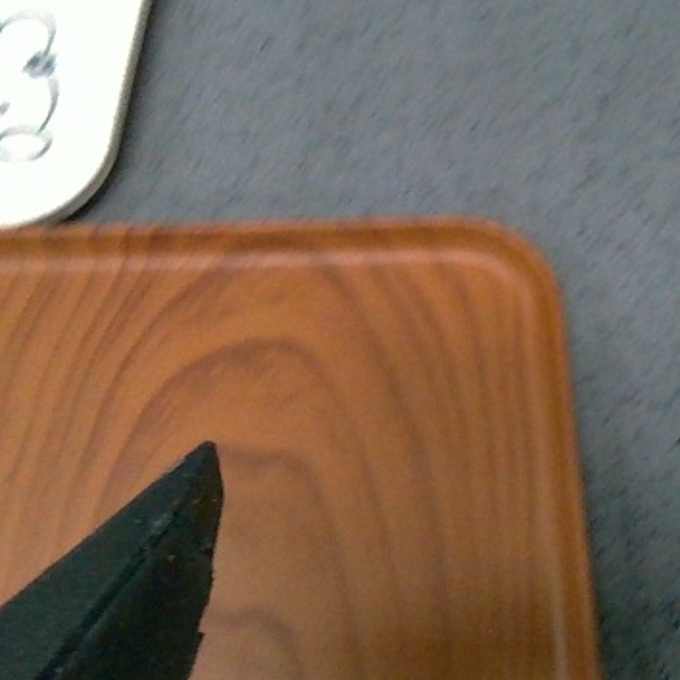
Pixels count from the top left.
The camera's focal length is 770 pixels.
How far would my fingertips travel in a straight line to get to the orange wood-grain tray seen at 198,379?
1) 0.037 m
2) 0.076 m
3) 0.018 m
4) 0.157 m
Answer: 4) 0.157 m
